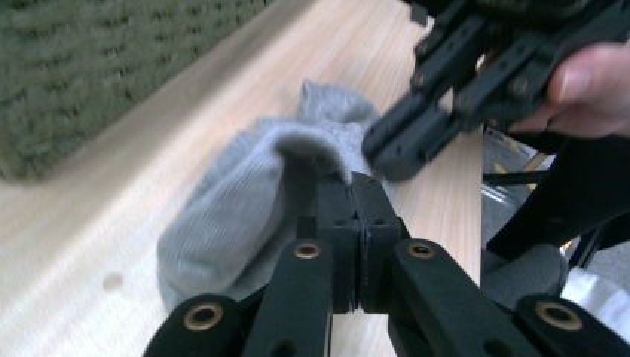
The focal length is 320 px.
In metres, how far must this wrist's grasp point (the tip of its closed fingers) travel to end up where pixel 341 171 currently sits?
0.011

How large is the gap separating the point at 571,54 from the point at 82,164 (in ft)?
0.691

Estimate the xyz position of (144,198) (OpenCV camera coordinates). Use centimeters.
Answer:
(-7.3, 0.9, 13.7)

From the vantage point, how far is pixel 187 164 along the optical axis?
0.153m

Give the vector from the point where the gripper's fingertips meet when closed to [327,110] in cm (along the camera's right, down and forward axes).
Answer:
(-0.3, -4.5, 6.6)

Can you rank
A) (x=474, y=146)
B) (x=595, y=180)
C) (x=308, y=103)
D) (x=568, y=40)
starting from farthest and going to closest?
(x=595, y=180)
(x=474, y=146)
(x=308, y=103)
(x=568, y=40)

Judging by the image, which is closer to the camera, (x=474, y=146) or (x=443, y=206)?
(x=443, y=206)

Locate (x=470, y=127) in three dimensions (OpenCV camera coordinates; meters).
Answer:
(0.071, -0.023, 0.147)

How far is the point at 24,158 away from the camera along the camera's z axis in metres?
0.117

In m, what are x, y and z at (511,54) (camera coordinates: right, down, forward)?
(0.087, -0.055, 0.142)

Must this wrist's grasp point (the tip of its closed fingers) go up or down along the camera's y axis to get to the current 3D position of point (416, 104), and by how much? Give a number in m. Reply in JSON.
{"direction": "up", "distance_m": 0.043}

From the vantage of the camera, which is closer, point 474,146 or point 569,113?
point 569,113

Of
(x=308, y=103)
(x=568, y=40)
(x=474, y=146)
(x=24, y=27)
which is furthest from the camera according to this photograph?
(x=474, y=146)

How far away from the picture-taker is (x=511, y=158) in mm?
1459

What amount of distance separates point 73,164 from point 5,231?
0.034 m

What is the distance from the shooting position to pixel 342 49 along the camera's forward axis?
262 mm

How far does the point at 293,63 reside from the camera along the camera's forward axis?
0.750 ft

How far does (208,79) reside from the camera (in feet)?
0.626

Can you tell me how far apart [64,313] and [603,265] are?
172.8 centimetres

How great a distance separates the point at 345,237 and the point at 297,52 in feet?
0.638

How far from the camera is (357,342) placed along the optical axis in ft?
0.430

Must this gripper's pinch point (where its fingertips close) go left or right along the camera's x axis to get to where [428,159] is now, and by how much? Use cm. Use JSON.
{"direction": "right", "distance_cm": 4.4}

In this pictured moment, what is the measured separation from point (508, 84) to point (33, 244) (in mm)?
196

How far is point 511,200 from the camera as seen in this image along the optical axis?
4.272 ft

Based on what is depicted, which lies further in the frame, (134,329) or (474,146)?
(474,146)

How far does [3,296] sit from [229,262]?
0.252ft

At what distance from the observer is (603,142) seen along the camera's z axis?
299 millimetres
